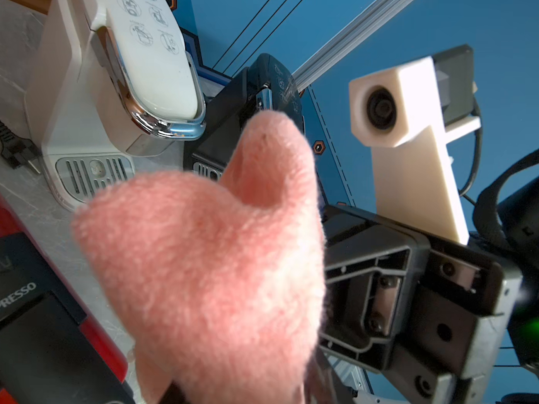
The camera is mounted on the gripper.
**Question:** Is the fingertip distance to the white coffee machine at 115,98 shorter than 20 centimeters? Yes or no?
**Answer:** No

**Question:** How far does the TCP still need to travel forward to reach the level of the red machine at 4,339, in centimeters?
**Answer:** 3.6 centimeters

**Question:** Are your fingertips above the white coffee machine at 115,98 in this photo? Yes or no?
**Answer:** No

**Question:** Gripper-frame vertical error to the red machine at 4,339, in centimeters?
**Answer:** Down 3.9 centimeters

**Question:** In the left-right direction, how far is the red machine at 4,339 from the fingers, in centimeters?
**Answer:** Left 14.2 centimeters

